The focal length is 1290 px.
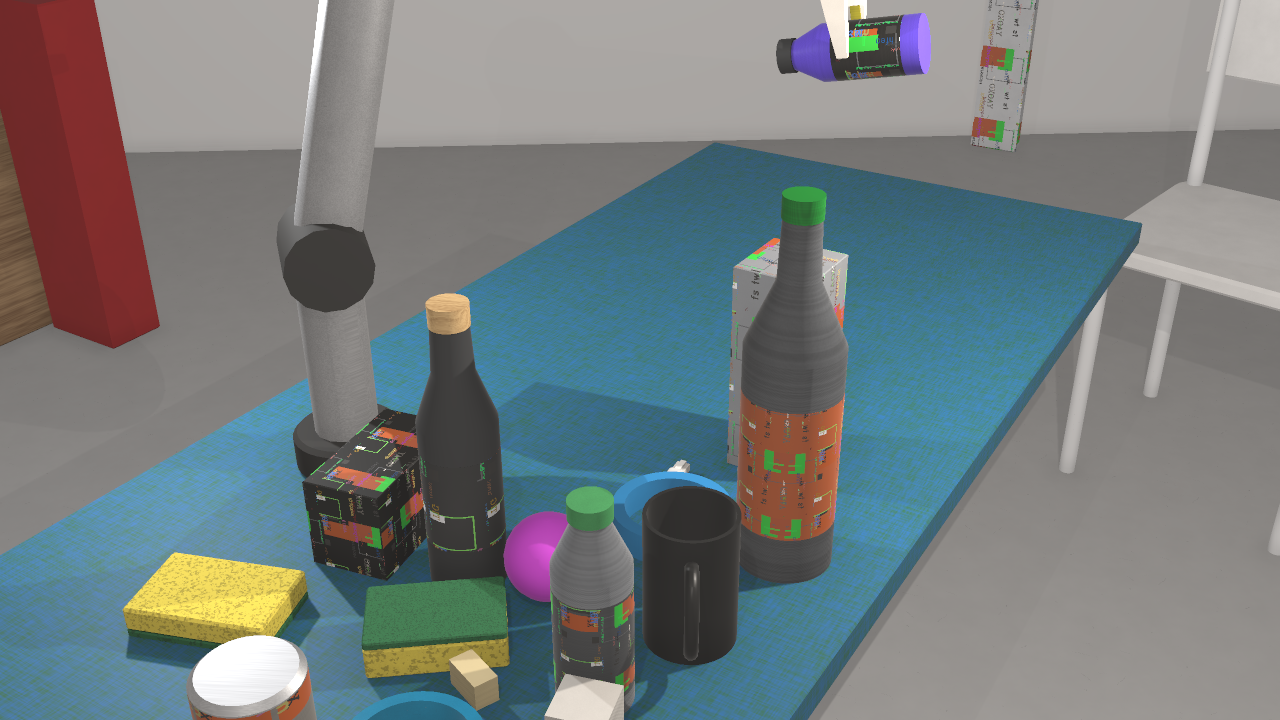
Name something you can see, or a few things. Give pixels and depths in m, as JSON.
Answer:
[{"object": "bottle", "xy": [593, 595], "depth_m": 0.803}]

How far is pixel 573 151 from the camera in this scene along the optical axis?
4.020m

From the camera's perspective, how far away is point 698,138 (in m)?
4.100

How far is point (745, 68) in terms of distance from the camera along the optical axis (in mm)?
4001

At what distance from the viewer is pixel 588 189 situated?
12.222 feet

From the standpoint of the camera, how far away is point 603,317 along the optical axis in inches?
54.65

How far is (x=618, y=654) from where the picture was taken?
0.833m

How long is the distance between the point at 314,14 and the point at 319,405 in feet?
10.011

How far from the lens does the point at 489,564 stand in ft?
3.167

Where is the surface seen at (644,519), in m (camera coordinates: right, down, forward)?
(0.003, 0.109, 0.877)

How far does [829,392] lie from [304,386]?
576 mm

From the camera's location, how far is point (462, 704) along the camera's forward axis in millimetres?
835

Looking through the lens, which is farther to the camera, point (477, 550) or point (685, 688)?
point (477, 550)

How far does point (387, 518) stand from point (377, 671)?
0.126 meters

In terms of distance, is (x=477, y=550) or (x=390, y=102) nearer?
(x=477, y=550)

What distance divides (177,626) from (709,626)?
14.87 inches

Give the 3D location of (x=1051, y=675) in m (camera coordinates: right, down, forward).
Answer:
(0.614, 0.470, 1.920)

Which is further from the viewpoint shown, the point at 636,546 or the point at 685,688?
the point at 636,546
